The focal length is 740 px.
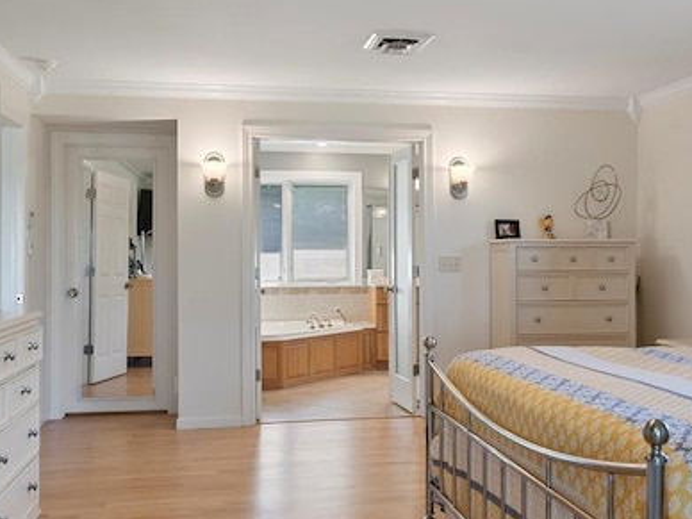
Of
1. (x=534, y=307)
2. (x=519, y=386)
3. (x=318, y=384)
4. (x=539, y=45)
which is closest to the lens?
(x=519, y=386)

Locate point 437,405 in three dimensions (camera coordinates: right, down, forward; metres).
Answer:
(0.40, 0.64, 3.22)

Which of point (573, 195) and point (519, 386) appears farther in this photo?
point (573, 195)

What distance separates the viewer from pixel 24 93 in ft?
16.5

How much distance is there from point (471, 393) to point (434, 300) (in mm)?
2680

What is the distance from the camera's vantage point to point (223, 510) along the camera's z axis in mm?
3551

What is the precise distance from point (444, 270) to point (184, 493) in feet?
8.43

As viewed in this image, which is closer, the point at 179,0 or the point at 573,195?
the point at 179,0

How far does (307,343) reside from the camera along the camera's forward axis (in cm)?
731

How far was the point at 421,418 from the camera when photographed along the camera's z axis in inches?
213

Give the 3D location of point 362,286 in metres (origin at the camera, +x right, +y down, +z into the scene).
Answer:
(0.20, 0.31, 8.45)

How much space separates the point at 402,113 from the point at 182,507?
3191 mm

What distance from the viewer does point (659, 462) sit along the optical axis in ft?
4.93

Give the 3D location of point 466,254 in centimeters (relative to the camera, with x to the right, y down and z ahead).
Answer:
(91, -4, 555)

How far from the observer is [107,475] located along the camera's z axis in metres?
4.19

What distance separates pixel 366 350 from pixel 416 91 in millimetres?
3525

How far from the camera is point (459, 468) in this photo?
9.69 ft

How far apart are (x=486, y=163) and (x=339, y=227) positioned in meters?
3.20

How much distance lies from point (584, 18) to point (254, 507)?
2.94 meters

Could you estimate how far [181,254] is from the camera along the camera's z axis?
529 cm

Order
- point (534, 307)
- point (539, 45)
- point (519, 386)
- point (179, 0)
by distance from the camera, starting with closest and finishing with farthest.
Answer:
point (519, 386), point (179, 0), point (539, 45), point (534, 307)

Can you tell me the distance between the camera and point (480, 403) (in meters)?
2.74

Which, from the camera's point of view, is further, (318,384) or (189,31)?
(318,384)
